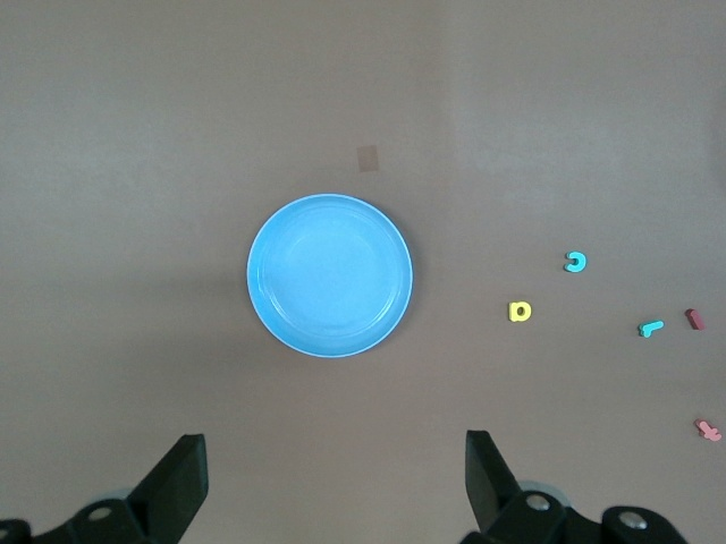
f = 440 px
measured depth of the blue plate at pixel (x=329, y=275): 544 millimetres
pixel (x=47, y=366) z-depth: 579 millimetres
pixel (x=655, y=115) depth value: 507 millimetres
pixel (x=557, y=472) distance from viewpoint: 576 millimetres
